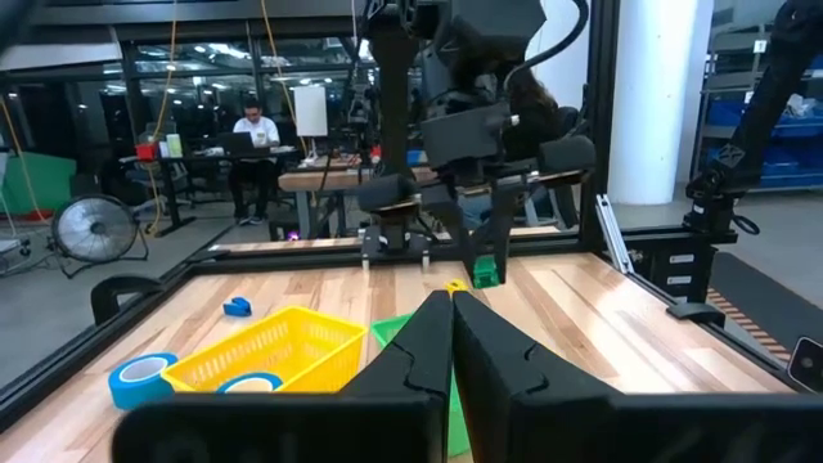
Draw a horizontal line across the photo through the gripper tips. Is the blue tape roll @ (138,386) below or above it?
In the photo, the blue tape roll @ (138,386) is below the gripper tips.

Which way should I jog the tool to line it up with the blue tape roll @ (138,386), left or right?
I'd say left.

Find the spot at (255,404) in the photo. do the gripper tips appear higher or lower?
The gripper tips are higher in the photo.

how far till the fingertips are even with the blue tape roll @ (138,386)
Looks like 8.7 inches.

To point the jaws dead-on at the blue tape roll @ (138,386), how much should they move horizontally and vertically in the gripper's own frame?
It's 10.8 inches left and 8.4 inches down.

